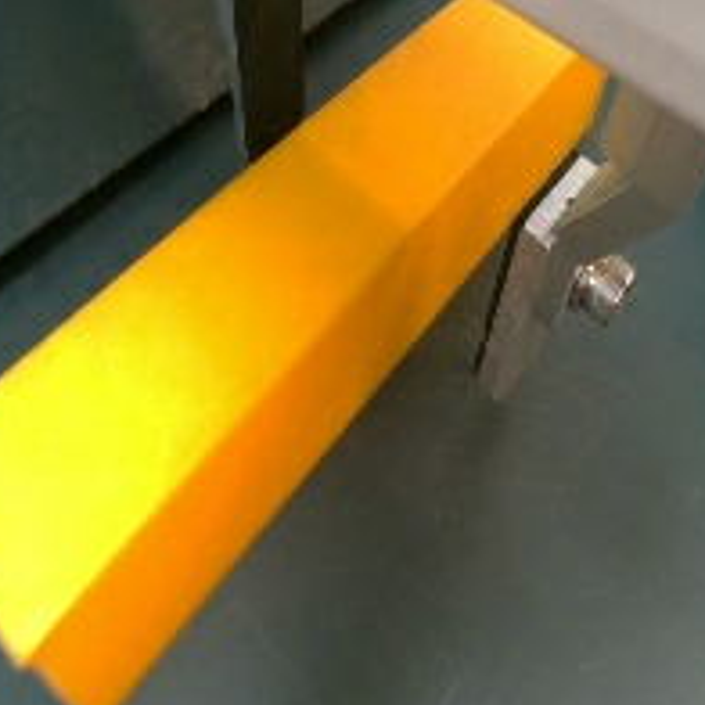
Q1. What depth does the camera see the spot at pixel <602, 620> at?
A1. About 0.121 meters from the camera.

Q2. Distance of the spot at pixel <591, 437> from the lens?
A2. The camera is 0.141 meters from the spot at pixel <591, 437>.

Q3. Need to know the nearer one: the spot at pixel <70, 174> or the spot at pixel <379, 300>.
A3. Looks like the spot at pixel <379, 300>.

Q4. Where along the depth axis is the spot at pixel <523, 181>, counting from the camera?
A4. I'd say 0.166 meters.

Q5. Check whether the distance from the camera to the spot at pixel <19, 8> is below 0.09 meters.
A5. no

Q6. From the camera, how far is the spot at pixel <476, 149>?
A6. That's 0.134 meters.

